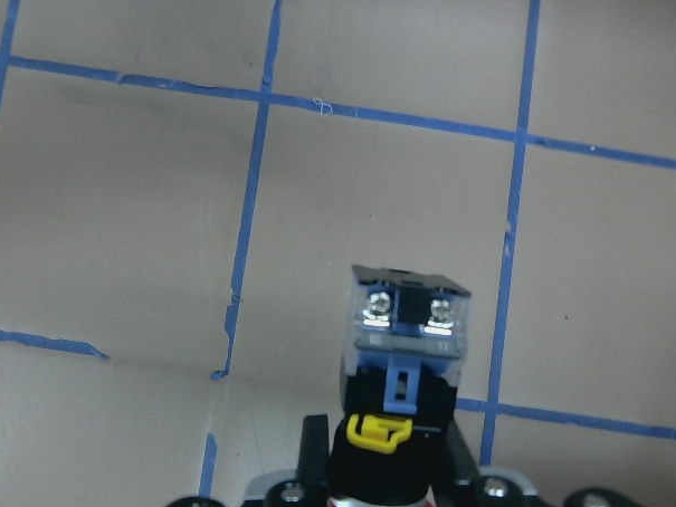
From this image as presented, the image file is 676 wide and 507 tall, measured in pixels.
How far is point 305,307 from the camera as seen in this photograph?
452 millimetres

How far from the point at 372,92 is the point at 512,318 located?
0.771 ft

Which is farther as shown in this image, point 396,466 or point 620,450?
point 620,450

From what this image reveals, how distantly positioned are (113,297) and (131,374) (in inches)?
2.65

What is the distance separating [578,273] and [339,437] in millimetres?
387

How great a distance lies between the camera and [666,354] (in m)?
0.460

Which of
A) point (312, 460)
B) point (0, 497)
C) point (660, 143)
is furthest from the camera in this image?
point (660, 143)

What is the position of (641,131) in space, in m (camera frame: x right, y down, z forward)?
(0.276, -0.111, 0.472)

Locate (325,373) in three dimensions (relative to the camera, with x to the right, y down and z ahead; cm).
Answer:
(-1.1, 10.3, 44.9)

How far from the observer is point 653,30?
1.564 ft

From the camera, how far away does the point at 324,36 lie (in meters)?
0.465

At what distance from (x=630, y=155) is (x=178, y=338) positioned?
43.3 centimetres

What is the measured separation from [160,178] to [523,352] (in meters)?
0.350

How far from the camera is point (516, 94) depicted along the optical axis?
46.8 centimetres

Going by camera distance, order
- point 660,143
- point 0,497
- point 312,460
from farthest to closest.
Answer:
1. point 660,143
2. point 0,497
3. point 312,460

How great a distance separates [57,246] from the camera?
0.448 metres

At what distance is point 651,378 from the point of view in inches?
18.02

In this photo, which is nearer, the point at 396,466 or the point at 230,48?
the point at 396,466

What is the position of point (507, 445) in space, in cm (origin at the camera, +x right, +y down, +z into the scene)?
(14.7, 16.6, 44.9)

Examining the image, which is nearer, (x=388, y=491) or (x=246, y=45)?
(x=388, y=491)

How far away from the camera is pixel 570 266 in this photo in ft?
1.518

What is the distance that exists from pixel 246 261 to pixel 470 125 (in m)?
0.232

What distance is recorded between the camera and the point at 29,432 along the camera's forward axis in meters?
0.438
